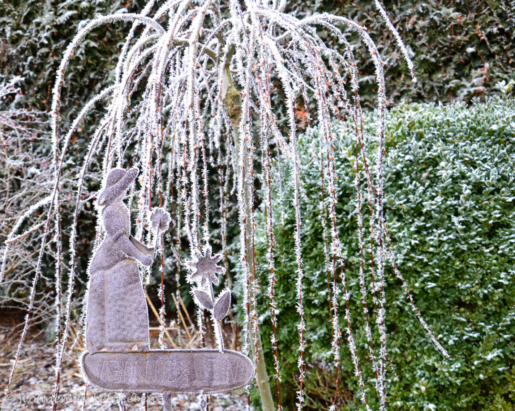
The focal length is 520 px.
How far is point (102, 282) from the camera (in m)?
0.916
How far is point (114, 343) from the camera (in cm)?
90.6
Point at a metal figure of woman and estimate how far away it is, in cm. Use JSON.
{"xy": [118, 276], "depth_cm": 91.8}
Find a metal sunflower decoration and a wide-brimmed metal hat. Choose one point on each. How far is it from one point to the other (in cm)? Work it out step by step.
Metal sunflower decoration: at (205, 287), depth ≈ 92.1 cm
Wide-brimmed metal hat: at (116, 185), depth ≈ 92.0 cm
Offset across the image ≈ 24.0 cm
Depth offset = 92.1 − 92.0 = 0.1 cm
Distance = √(offset across the image² + depth offset²) = √(24.0² + 0.1²) = 24.0 cm
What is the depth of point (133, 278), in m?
0.925
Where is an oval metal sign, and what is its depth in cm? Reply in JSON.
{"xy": [168, 371], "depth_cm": 90.8}
